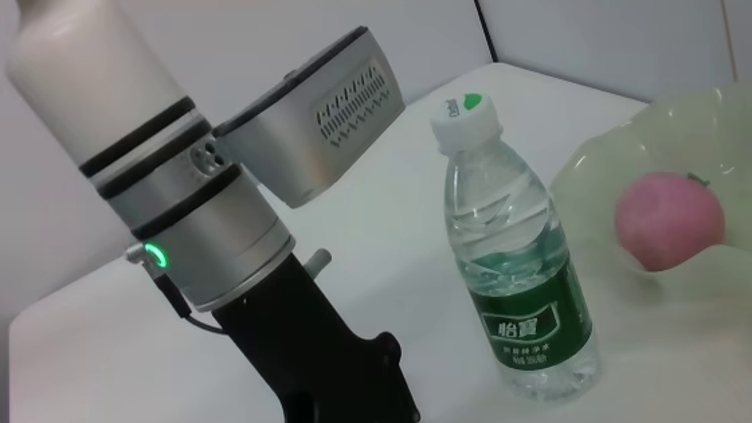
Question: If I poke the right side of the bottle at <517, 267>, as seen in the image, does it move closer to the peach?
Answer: No

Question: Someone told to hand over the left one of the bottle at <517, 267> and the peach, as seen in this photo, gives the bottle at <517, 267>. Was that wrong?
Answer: No

